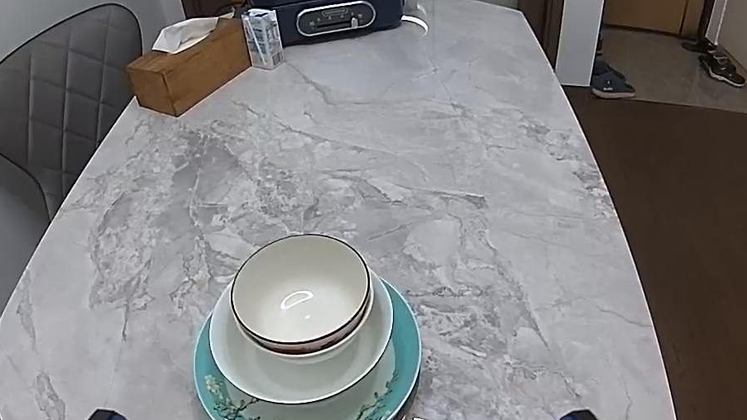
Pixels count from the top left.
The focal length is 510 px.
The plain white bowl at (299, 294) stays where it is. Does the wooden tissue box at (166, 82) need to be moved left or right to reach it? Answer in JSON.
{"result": "right"}

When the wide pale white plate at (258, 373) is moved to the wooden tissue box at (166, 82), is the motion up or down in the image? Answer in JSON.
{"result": "up"}

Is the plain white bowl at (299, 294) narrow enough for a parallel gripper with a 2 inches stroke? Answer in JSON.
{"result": false}

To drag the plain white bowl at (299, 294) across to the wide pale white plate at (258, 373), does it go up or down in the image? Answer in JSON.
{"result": "down"}

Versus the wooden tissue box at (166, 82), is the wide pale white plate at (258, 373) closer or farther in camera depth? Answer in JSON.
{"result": "closer"}

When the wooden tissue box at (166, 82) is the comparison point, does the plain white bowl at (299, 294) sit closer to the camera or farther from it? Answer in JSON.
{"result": "closer"}

